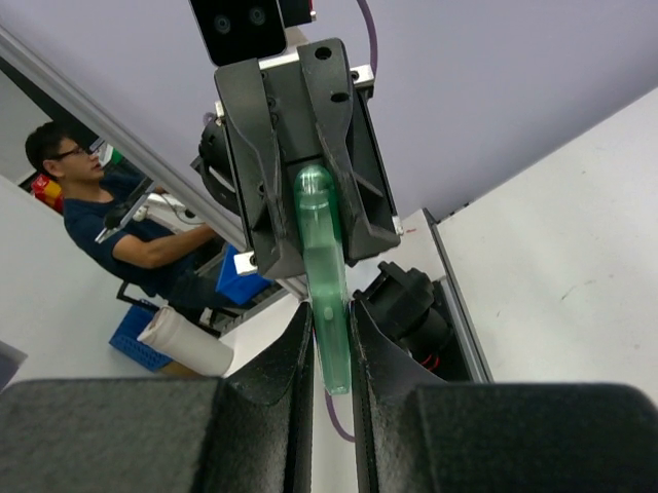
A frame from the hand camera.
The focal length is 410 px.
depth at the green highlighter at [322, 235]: 121 millimetres
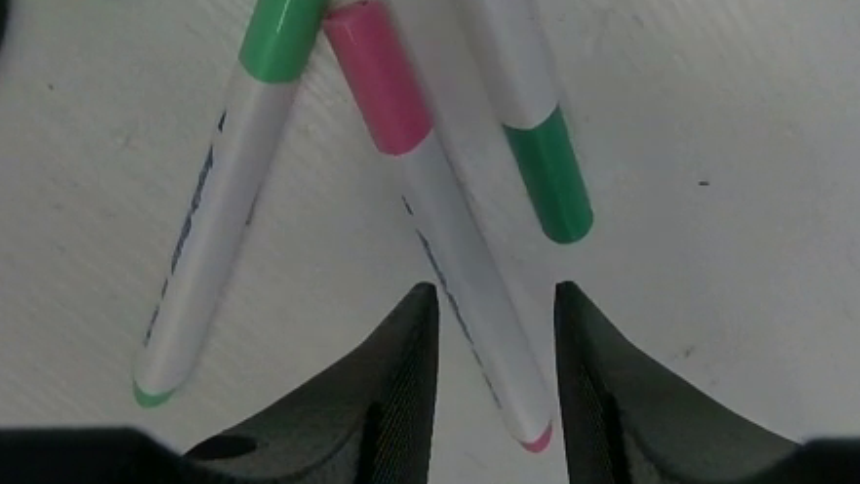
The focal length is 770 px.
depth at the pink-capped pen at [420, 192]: 172 millimetres
